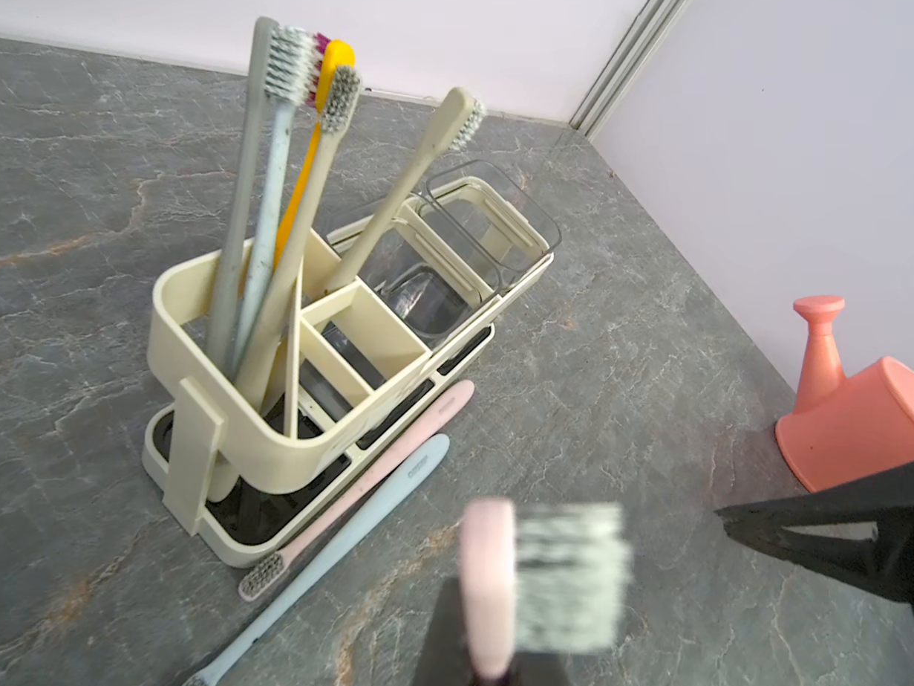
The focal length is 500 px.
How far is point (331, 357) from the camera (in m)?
0.186
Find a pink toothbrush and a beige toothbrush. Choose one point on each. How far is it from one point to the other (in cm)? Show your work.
Pink toothbrush: at (258, 580), depth ≈ 22.4 cm
Beige toothbrush: at (456, 119), depth ≈ 17.2 cm
Offset across the image ≈ 19.6 cm
Depth offset = 22.4 − 17.2 = 5.2 cm
Distance = √(offset across the image² + depth offset²) = √(19.6² + 5.2²) = 20.3 cm
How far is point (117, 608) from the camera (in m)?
0.203
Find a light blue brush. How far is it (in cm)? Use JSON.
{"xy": [426, 456], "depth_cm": 30.4}
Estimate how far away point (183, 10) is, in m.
0.419
